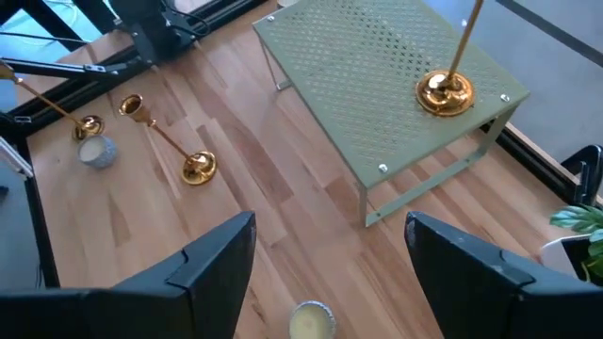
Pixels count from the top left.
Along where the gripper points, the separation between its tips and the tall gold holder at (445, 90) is 27.0 centimetres.
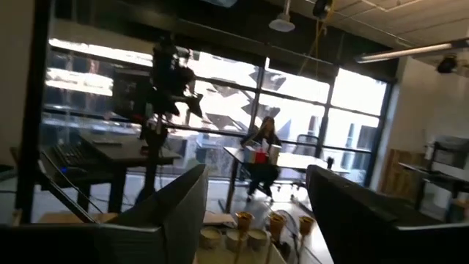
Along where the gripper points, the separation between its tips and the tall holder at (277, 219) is 26.6 centimetres.
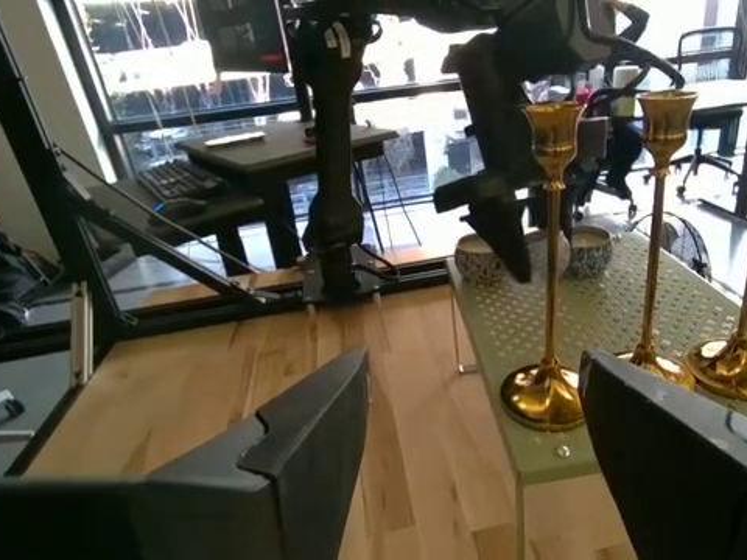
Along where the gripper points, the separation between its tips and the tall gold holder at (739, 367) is 19.7 centimetres.
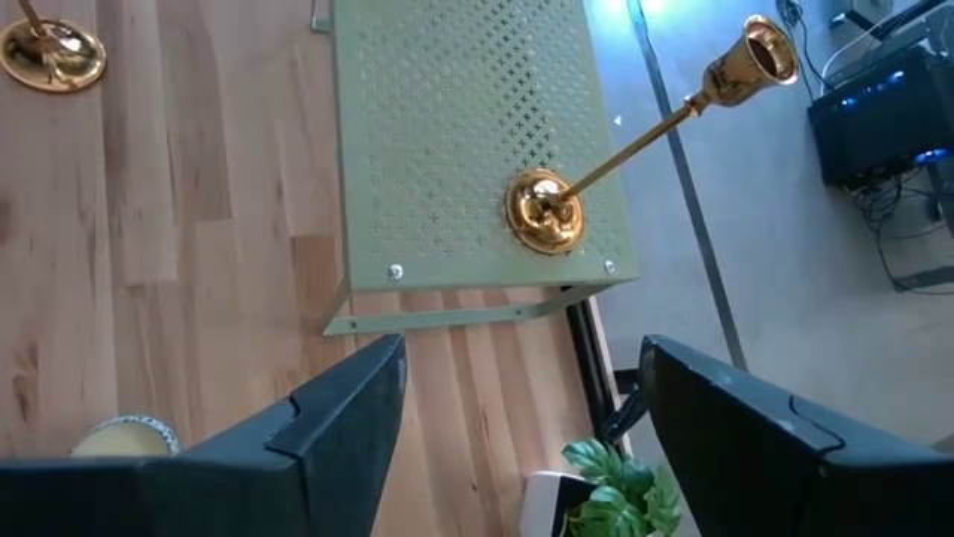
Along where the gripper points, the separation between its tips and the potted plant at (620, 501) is 18.4 centimetres.
